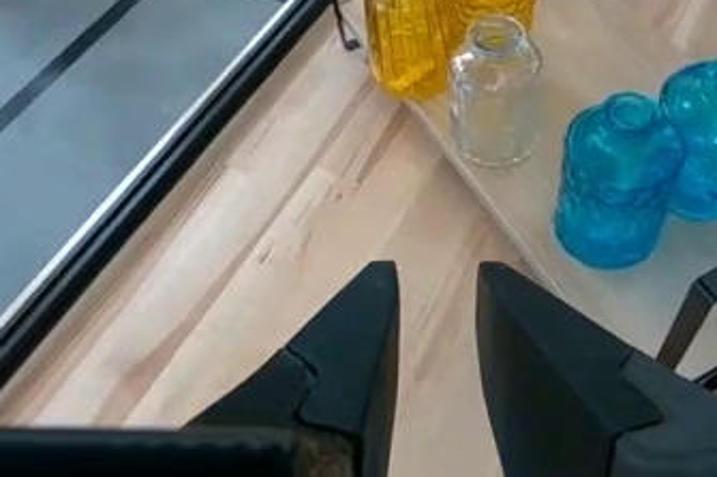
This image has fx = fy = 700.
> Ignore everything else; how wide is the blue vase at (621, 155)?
5.8cm.
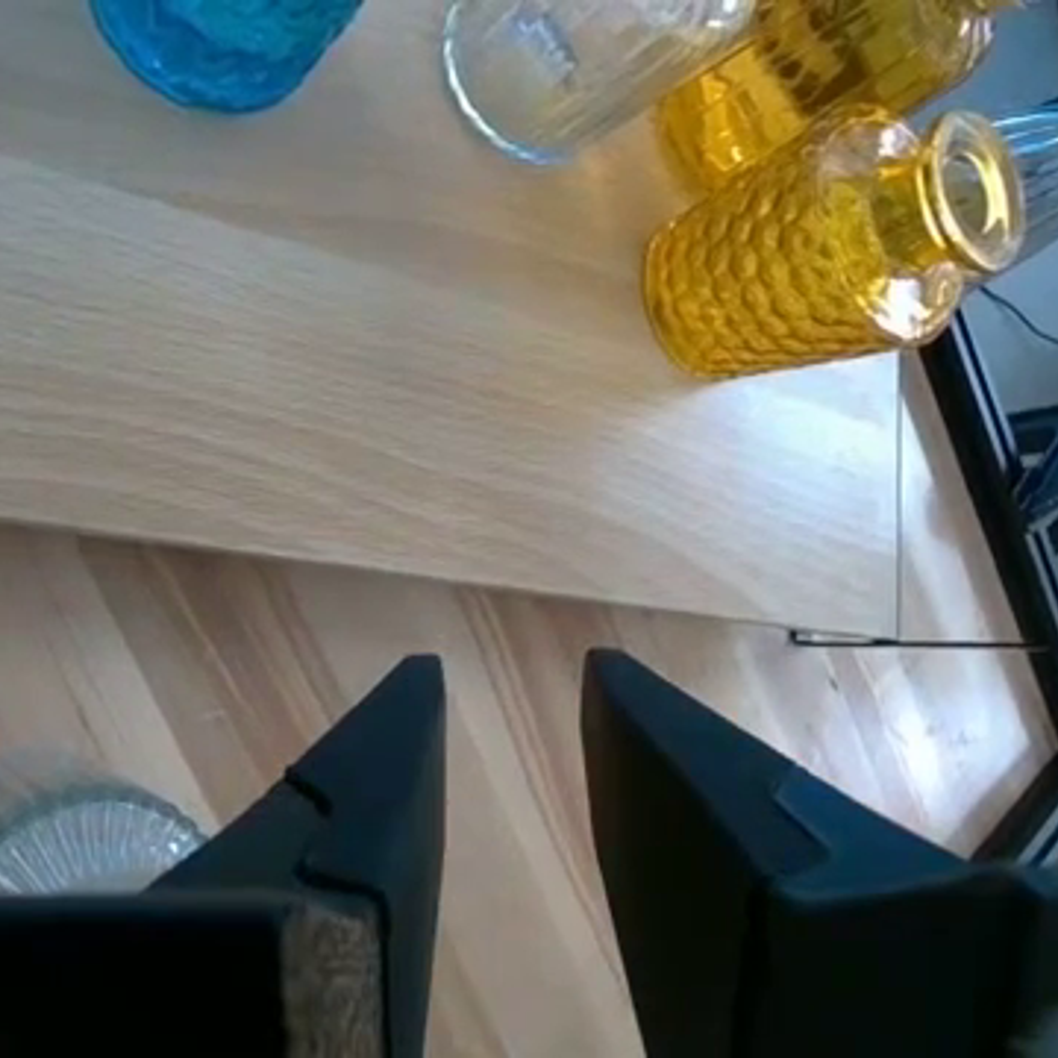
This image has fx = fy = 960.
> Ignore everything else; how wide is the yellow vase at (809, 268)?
6.3cm.
